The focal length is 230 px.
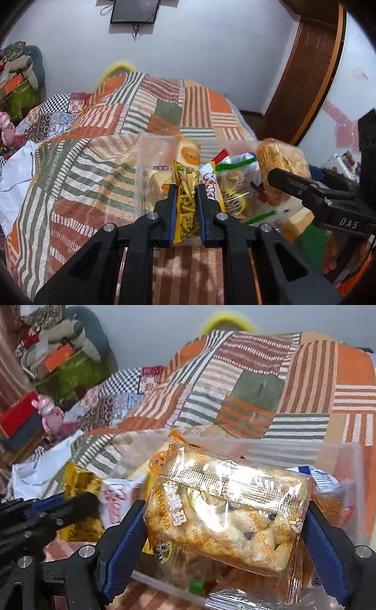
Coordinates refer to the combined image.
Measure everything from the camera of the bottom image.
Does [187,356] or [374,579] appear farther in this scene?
[187,356]

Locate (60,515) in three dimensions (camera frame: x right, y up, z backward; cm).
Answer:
(-9.1, -4.1, -14.4)

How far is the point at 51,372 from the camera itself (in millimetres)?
1308

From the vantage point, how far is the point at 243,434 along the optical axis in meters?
0.452

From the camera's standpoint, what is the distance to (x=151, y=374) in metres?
0.980

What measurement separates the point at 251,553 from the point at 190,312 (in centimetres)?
153.9

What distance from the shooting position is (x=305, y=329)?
1149mm

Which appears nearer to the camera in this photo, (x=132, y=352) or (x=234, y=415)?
(x=234, y=415)

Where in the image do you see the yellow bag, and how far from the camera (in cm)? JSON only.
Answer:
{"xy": [78, 482], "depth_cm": 17.8}

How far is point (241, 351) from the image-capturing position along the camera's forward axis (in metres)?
0.562

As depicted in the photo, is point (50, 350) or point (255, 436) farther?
point (50, 350)

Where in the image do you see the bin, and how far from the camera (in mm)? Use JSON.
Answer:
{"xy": [355, 467], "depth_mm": 159}

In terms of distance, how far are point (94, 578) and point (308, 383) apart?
1.818ft

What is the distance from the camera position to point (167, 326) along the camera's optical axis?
4.588 ft

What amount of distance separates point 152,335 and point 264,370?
1224mm

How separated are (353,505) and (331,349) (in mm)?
524

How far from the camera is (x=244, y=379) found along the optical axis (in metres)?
0.516

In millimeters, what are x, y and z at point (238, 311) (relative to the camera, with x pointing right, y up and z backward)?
(278, 891, -1203)

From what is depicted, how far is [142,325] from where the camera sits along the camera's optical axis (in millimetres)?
1430
